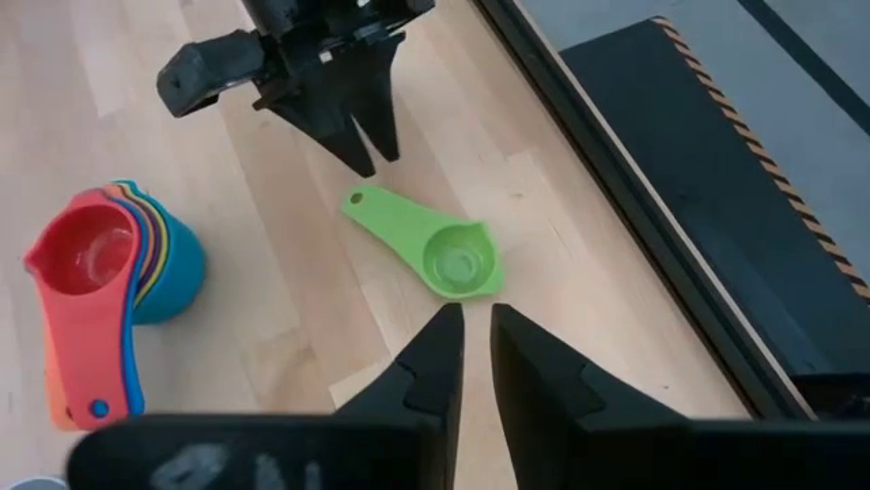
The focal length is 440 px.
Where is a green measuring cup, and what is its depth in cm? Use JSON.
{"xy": [445, 245], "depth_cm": 31.3}
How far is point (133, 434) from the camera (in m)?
0.034
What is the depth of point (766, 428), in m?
0.035
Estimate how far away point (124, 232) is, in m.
0.283
